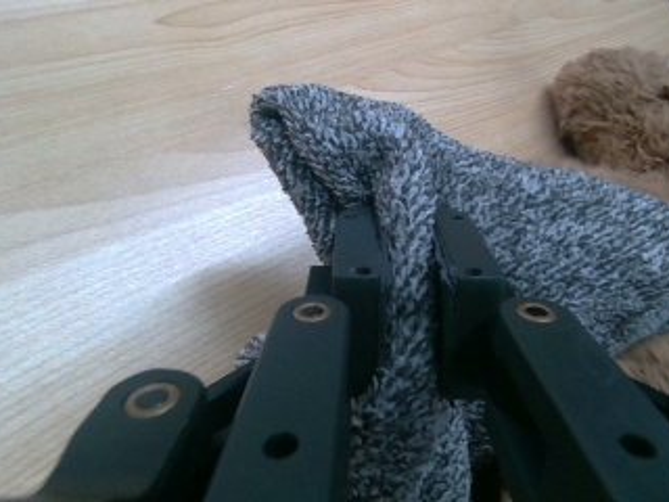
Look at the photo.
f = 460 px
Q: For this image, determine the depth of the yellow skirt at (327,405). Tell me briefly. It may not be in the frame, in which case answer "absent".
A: absent
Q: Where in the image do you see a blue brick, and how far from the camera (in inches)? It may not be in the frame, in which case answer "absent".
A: absent
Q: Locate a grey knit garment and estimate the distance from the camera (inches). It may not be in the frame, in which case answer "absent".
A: (555,224), 4.5 in
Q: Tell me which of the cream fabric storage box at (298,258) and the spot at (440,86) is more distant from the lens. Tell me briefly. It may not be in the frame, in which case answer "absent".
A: absent
